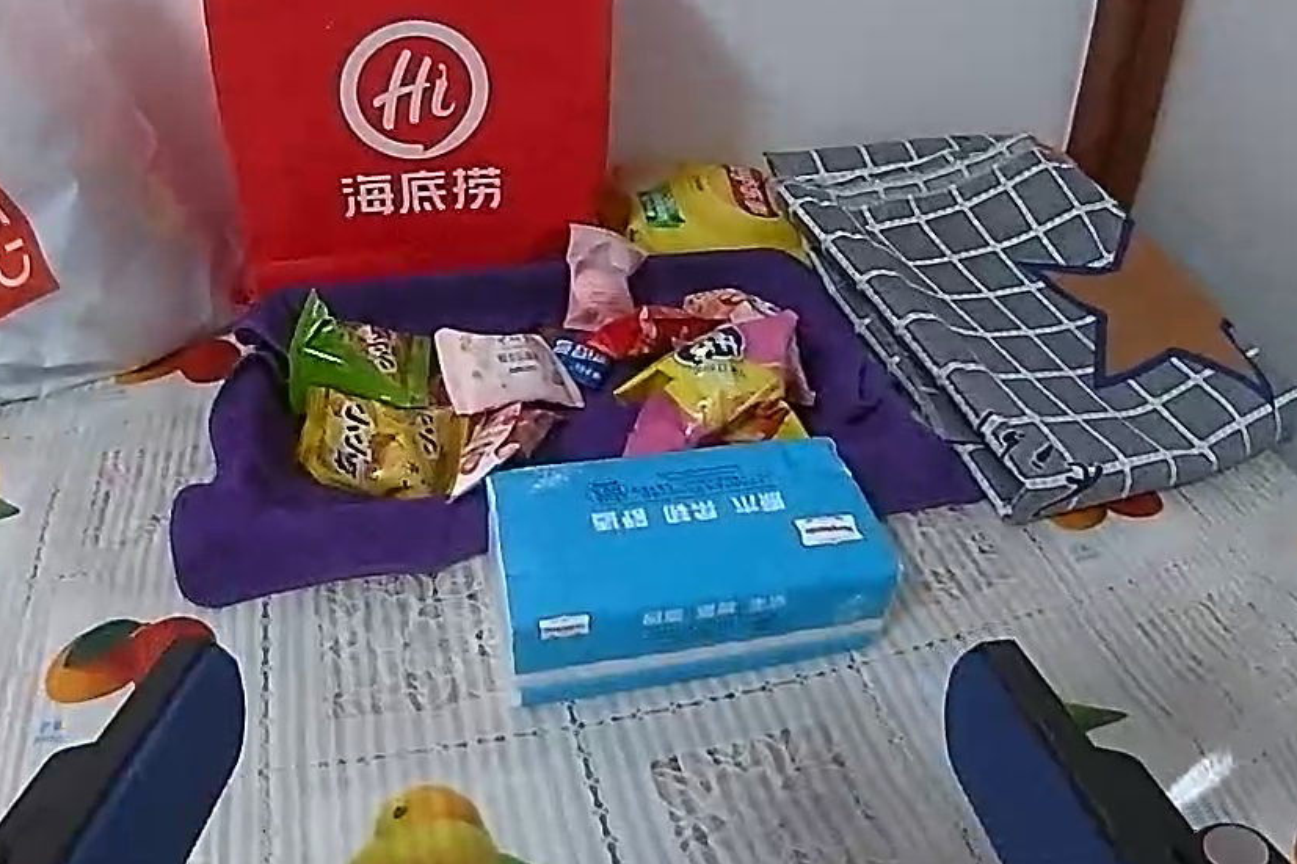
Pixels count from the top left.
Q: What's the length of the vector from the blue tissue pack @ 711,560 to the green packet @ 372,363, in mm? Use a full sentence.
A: In the real scene, the blue tissue pack @ 711,560 and the green packet @ 372,363 are separated by 218 mm, point to point.
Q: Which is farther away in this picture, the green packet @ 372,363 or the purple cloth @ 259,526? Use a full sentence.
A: Between the green packet @ 372,363 and the purple cloth @ 259,526, the more distant from the lens is the green packet.
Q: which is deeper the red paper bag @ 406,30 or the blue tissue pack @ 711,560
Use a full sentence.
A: Depth comparison of the red paper bag @ 406,30 and the blue tissue pack @ 711,560: the farther is the red paper bag.
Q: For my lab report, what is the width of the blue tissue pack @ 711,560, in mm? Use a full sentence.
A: Side to side, the width of the blue tissue pack @ 711,560 is about 93 mm.
